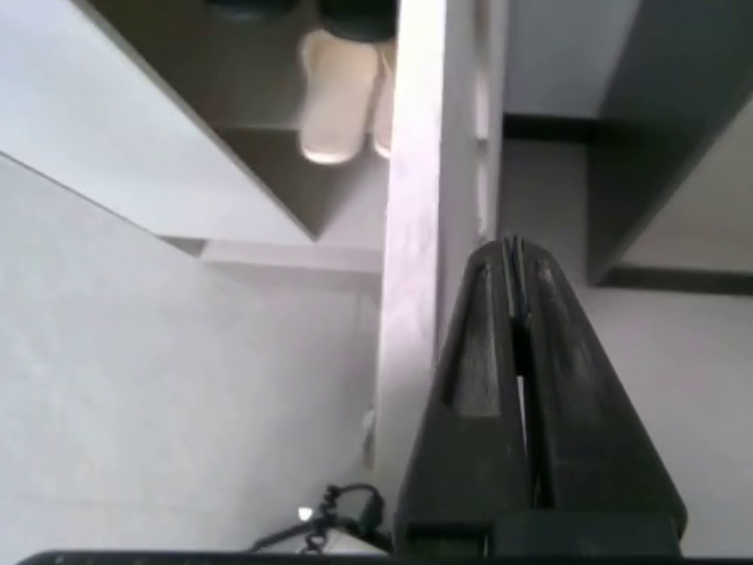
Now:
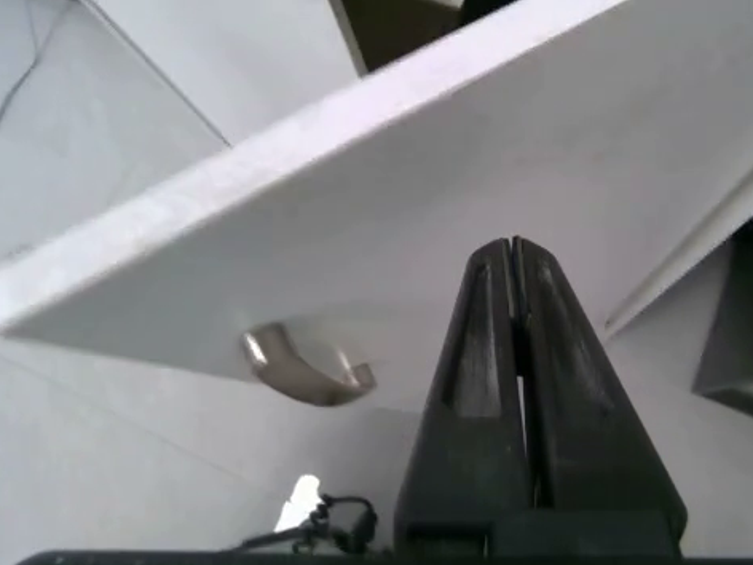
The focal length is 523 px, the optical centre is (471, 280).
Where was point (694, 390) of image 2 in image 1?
[589, 280]
